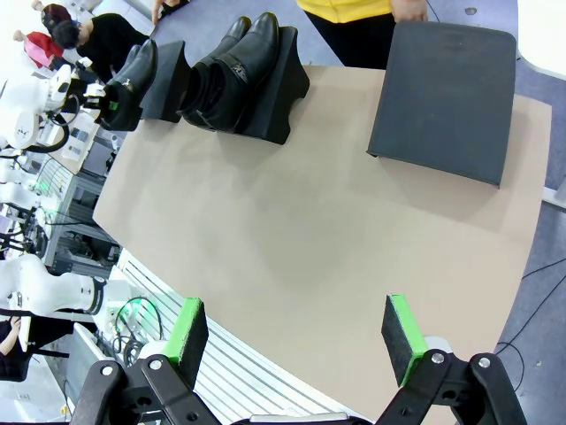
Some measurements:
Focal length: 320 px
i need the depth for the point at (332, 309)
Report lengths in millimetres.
510 mm
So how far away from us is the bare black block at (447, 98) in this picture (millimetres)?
413 mm
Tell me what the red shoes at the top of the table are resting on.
The shoes are black, not red, and they rest on dark stands.
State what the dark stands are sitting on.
On the tan tabletop
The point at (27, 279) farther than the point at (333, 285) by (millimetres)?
118 mm
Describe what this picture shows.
A robot gripper with green-edged fingers reaches over a tan table holding black shoes on dark stands and an empty dark stand, with people and white robot arms in the background.
